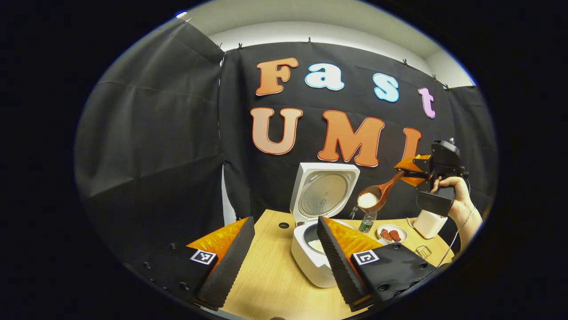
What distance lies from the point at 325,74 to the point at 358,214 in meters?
1.028

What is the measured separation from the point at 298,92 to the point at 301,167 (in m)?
0.591

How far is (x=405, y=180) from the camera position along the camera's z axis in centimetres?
25.9

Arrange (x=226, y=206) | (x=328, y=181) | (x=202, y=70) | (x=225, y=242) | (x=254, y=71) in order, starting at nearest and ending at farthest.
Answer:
1. (x=225, y=242)
2. (x=328, y=181)
3. (x=202, y=70)
4. (x=254, y=71)
5. (x=226, y=206)

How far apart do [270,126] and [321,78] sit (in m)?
0.471

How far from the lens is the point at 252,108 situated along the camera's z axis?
84.8cm

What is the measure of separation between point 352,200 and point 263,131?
0.734 metres

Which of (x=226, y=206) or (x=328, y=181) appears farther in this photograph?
(x=226, y=206)

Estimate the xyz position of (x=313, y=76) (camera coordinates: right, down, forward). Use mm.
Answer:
(173, -583, 703)

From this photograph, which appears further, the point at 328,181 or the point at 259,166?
the point at 259,166

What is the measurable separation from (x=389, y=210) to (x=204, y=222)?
1263 mm

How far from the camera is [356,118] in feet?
2.251

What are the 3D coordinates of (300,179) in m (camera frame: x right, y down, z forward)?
(0.046, 0.059, 0.401)

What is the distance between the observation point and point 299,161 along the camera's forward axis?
2.720ft

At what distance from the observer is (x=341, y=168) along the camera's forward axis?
1.397ft

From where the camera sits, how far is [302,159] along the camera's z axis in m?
0.821

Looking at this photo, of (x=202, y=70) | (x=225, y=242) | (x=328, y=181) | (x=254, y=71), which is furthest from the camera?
(x=254, y=71)

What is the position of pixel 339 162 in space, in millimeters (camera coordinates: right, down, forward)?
(310, 5, 755)

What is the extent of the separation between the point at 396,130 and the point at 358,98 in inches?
12.68

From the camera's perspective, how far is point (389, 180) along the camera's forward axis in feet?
2.300

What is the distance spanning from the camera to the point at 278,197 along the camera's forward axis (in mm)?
936

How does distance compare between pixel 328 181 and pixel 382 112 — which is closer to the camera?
pixel 328 181

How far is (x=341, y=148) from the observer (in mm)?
736
